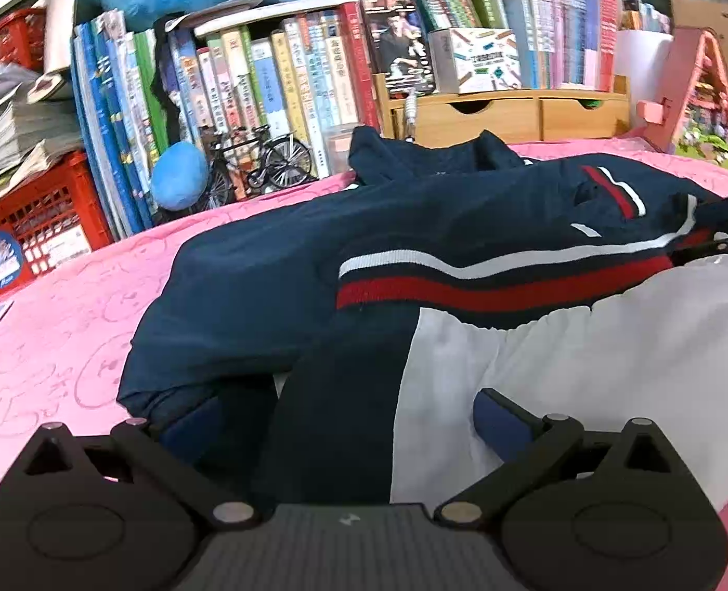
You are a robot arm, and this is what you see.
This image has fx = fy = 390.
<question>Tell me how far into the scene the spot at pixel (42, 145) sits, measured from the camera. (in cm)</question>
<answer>25.5</answer>
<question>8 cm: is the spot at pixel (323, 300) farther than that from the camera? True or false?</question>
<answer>True.</answer>
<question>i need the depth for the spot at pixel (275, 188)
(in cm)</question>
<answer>47.0</answer>
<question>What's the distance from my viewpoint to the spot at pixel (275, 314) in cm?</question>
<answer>17.7</answer>
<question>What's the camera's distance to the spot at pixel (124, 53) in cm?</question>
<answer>31.0</answer>
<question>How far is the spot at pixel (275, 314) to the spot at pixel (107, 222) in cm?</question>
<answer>34.3</answer>
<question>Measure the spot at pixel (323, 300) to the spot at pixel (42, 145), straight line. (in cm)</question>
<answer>33.0</answer>
